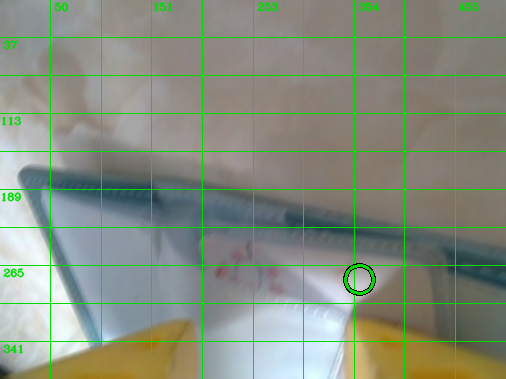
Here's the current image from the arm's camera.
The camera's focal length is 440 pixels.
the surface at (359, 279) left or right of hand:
right
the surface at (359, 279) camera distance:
3.4 in
